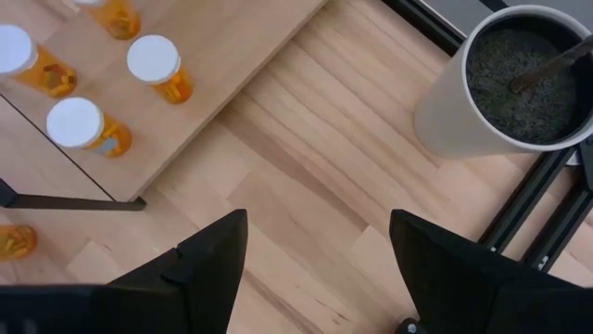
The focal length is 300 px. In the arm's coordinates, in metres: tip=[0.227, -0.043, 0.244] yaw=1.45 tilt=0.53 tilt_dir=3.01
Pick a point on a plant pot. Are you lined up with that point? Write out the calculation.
Plant pot: at (456, 133)
Going straight down, the gripper lands at: (301, 220)
Gap right in the picture ≈ 0.153 m
Gap up in the picture ≈ 0.086 m
Picture right, in the arm's axes = (cos(yaw), sin(yaw)) = (cos(1.45), sin(1.45)) = (0.121, 0.993)
Picture up, in the arm's axes = (-sin(yaw), cos(yaw)) = (-0.993, 0.121)
Move = gap right × picture right + gap up × picture up = 0.153 × (0.121, 0.993) + 0.086 × (-0.993, 0.121) = (-0.067, 0.162) m
Goal = tip + move = (0.227, -0.043) + (-0.067, 0.162) = (0.160, 0.119) m
Distance to move = √((-0.067)² + 0.162²) = 0.175 m
Lined up (within 0.02 m)? 0.175 ≥ 0.02, so no
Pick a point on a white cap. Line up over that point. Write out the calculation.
White cap: at (153, 55)
Going straight down, the gripper lands at: (301, 220)
Gap right in the picture ≈ -0.139 m
Gap up in the picture ≈ 0.148 m
Picture right, in the arm's axes = (cos(yaw), sin(yaw)) = (cos(1.45), sin(1.45)) = (0.121, 0.993)
Picture up, in the arm's axes = (-sin(yaw), cos(yaw)) = (-0.993, 0.121)
Move = gap right × picture right + gap up × picture up = -0.139 × (0.121, 0.993) + 0.148 × (-0.993, 0.121) = (-0.164, -0.120) m
Goal = tip + move = (0.227, -0.043) + (-0.164, -0.120) = (0.063, -0.163) m
Distance to move = √((-0.164)² + (-0.120)²) = 0.203 m
Lined up before moving (within 0.02 m)? 0.203 ≥ 0.02, so no
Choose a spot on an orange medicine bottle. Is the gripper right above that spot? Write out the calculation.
Orange medicine bottle: at (83, 129)
Going straight down, the gripper lands at: (301, 220)
Gap right in the picture ≈ -0.194 m
Gap up in the picture ≈ 0.077 m
Picture right, in the arm's axes = (cos(yaw), sin(yaw)) = (cos(1.45), sin(1.45)) = (0.121, 0.993)
Picture up, in the arm's axes = (-sin(yaw), cos(yaw)) = (-0.993, 0.121)
Move = gap right × picture right + gap up × picture up = -0.194 × (0.121, 0.993) + 0.077 × (-0.993, 0.121) = (-0.100, -0.183) m
Goal = tip + move = (0.227, -0.043) + (-0.100, -0.183) = (0.127, -0.226) m
Distance to move = √((-0.100)² + (-0.183)²) = 0.209 m
Lined up (within 0.02 m)? 0.209 ≥ 0.02, so no
